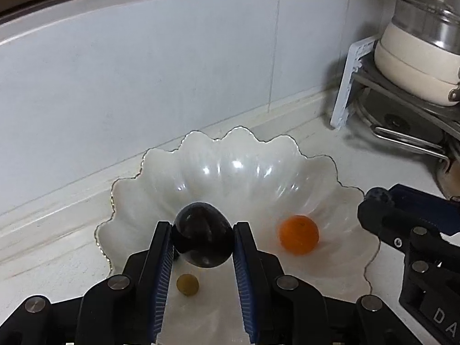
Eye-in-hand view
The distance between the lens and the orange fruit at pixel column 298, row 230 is 288 mm.
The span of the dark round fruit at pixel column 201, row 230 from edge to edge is 30 mm.
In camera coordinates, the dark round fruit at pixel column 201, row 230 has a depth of 112 mm.
